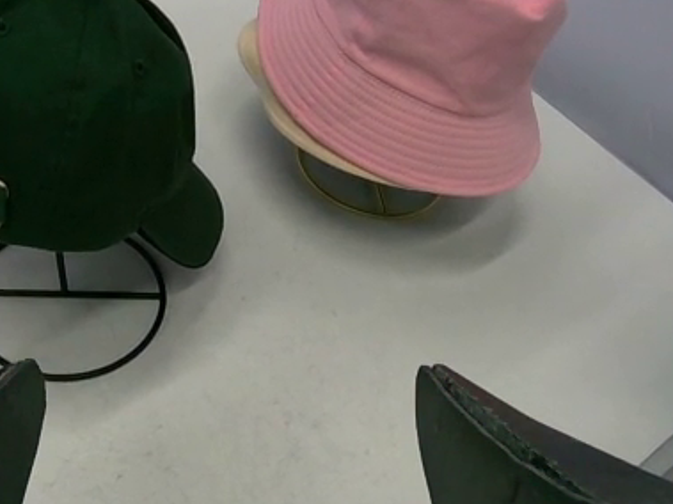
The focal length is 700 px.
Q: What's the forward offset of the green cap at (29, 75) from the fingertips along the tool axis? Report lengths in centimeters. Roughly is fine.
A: around 19 centimeters
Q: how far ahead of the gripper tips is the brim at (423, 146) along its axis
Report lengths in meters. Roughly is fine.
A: around 0.32 meters
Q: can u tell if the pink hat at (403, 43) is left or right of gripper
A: right
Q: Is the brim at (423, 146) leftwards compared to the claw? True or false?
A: false
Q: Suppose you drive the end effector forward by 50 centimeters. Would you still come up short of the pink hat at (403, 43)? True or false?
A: false
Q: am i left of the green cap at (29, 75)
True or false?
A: false
